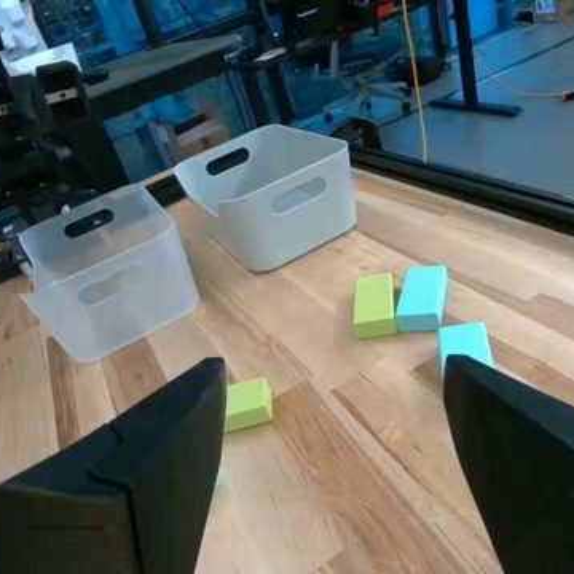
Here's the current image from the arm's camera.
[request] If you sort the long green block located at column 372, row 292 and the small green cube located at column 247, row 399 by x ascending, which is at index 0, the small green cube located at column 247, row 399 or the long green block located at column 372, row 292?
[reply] the small green cube
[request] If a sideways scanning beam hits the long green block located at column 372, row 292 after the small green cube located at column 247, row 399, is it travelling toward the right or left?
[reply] right
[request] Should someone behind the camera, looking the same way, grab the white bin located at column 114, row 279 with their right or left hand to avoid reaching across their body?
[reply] left
